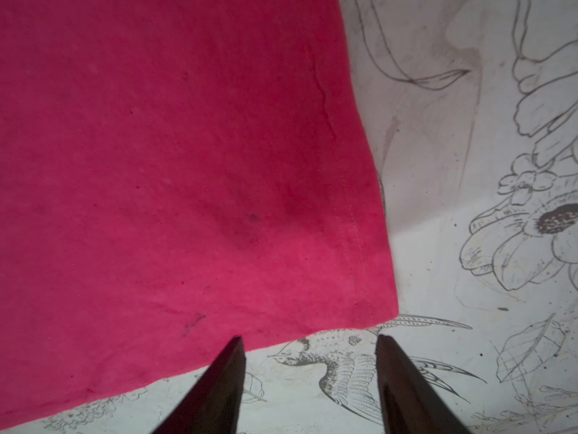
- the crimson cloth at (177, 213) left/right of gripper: left
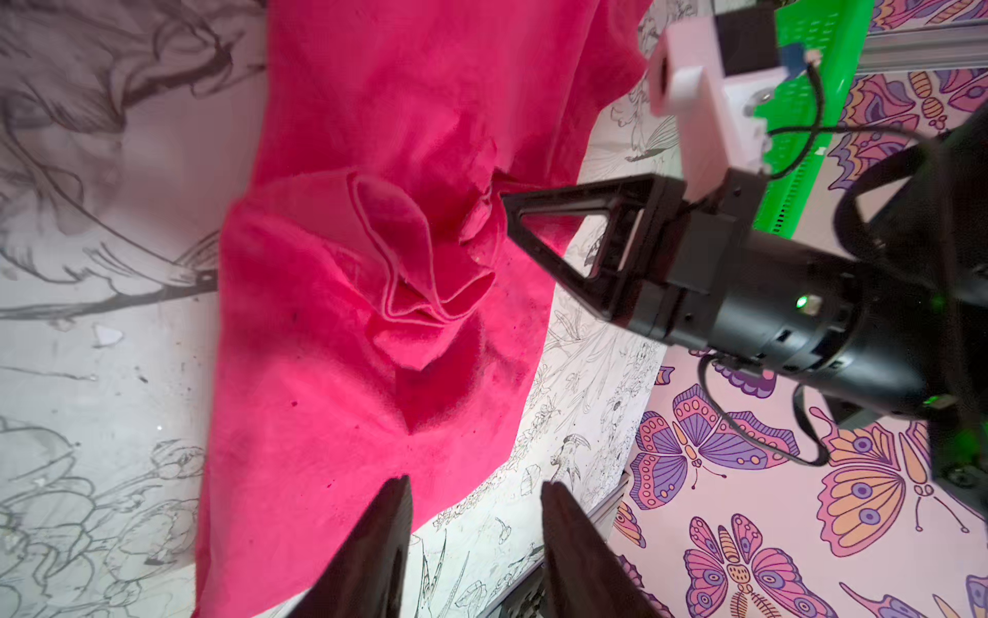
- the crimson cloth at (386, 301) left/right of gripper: left
